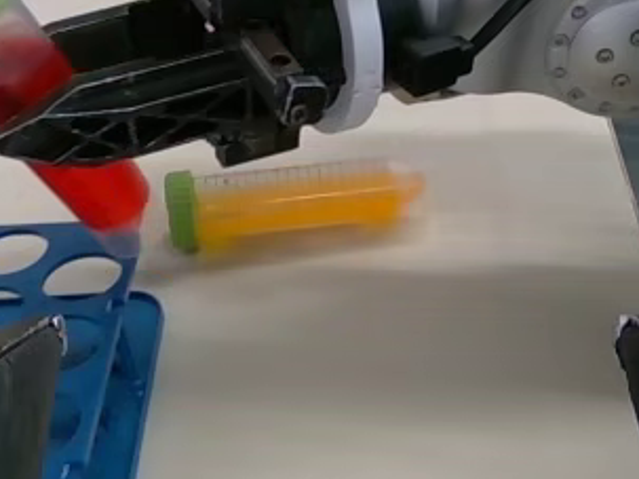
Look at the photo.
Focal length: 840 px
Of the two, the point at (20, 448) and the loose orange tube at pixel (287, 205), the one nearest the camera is the point at (20, 448).
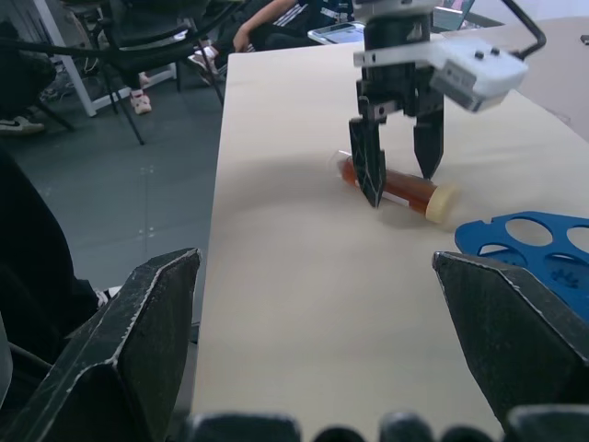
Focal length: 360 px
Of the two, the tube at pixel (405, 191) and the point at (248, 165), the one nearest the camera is the tube at pixel (405, 191).
